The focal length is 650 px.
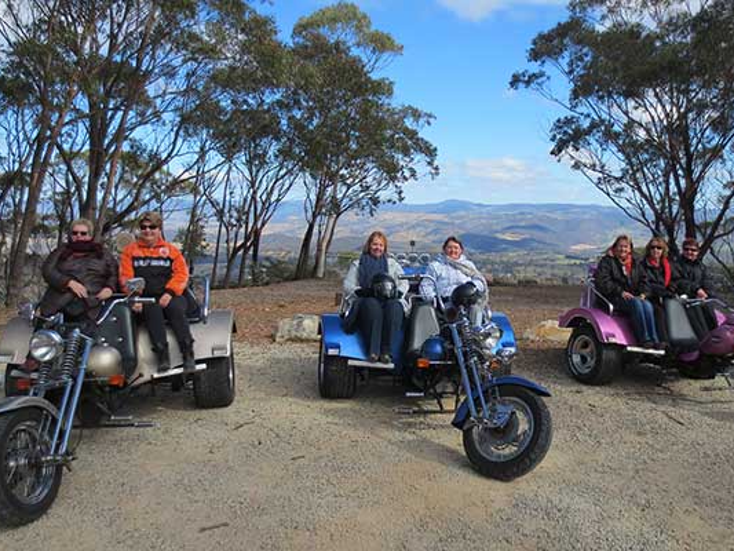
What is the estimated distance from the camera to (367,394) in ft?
18.9

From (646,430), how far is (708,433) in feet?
1.40

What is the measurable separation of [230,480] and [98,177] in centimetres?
1528

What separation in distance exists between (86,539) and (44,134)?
14135 millimetres

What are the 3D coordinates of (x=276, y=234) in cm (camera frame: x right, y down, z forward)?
(-527, -236, 3789)

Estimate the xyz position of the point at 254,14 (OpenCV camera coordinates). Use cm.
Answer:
(-290, -670, 1679)

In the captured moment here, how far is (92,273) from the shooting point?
506 cm

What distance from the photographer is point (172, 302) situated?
4.85 m

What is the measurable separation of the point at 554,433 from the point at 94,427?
3227mm

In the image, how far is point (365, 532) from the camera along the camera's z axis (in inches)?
123

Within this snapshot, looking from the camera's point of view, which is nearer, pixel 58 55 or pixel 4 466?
pixel 4 466

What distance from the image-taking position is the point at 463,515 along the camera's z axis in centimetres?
329

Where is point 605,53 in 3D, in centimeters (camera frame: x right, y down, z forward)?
(634, -592, 1726)

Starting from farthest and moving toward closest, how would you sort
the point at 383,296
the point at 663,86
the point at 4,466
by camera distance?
the point at 663,86, the point at 383,296, the point at 4,466

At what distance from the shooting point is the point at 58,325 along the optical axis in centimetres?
405

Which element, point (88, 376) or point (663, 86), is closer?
point (88, 376)

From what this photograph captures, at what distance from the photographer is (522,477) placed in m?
3.76

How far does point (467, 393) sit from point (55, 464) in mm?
2296

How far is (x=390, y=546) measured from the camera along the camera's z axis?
300 cm

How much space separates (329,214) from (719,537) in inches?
1019

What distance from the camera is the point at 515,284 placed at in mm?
22821

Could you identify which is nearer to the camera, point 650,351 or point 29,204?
point 650,351

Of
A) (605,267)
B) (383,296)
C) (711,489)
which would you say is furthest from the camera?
(605,267)
